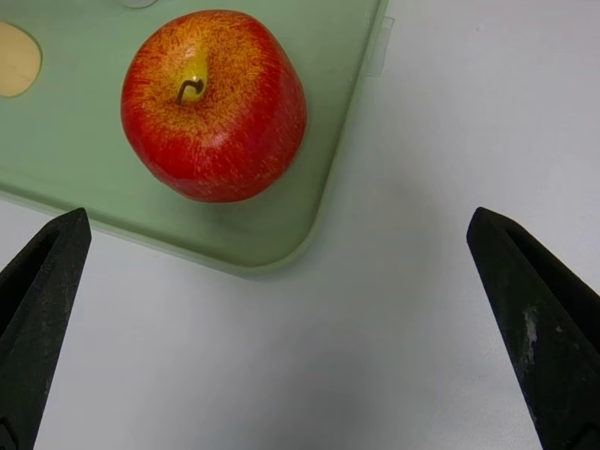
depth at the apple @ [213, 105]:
0.19 metres.
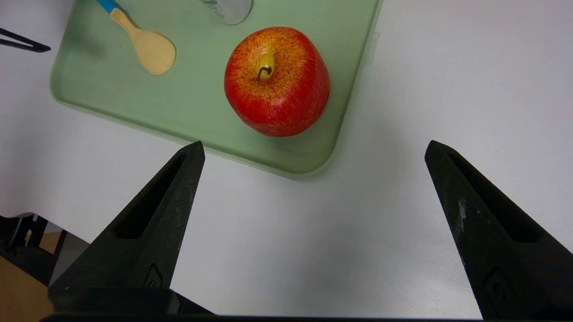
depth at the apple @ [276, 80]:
0.19 metres.
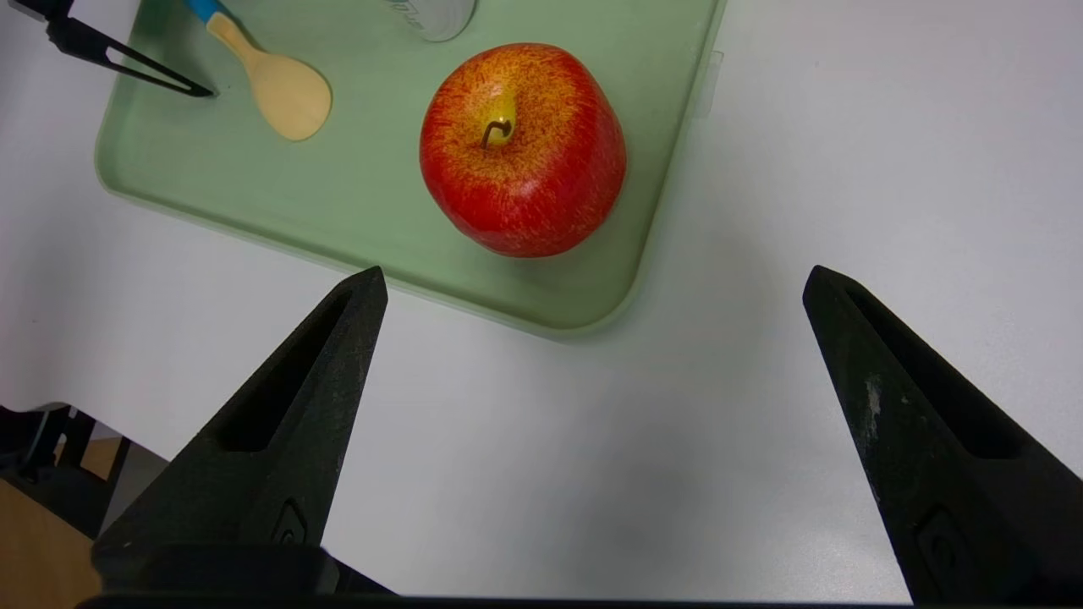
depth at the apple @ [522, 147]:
0.19 metres.
